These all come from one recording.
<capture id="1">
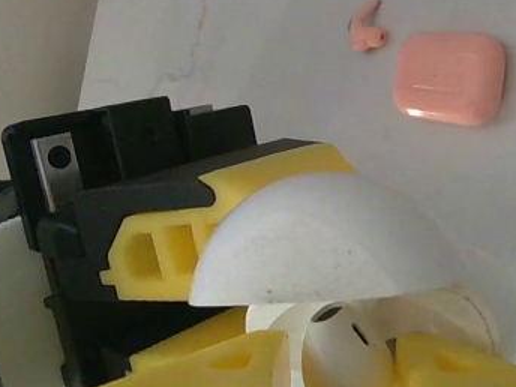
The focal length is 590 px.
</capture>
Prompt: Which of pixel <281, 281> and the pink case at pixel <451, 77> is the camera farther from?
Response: pink case at pixel <451, 77>

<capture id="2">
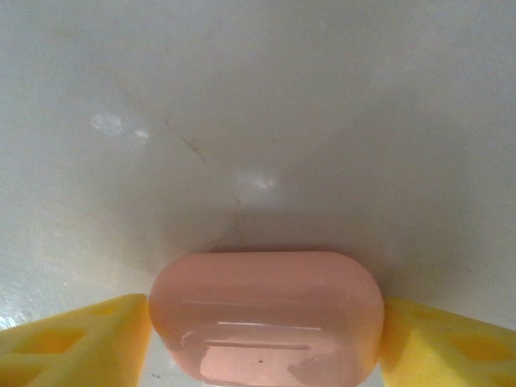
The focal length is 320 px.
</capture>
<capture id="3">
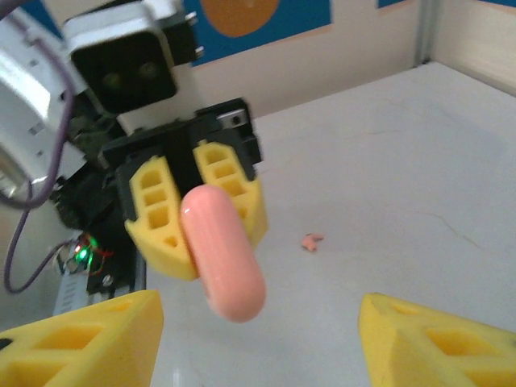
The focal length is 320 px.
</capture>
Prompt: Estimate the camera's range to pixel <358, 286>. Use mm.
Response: 376

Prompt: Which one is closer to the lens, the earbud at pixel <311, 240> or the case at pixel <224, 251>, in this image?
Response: case

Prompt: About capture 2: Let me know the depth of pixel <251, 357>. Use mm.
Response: 83

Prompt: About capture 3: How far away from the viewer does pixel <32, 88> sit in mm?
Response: 281

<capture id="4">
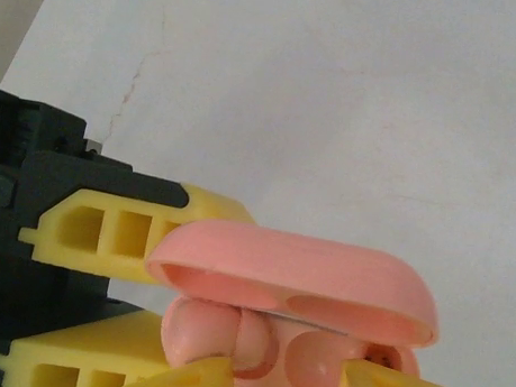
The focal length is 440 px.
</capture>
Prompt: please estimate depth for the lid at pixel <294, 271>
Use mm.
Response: 77

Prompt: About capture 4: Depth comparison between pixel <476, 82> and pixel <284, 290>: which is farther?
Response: pixel <476, 82>

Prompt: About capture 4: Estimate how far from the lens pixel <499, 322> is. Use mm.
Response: 219

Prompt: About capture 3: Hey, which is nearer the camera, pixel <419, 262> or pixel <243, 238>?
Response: pixel <243, 238>

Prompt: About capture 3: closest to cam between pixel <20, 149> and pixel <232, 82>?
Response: pixel <20, 149>

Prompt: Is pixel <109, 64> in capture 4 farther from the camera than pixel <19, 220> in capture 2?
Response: yep

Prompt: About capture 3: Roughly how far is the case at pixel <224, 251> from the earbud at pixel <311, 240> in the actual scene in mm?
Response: 320

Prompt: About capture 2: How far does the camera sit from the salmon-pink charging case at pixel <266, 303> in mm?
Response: 75

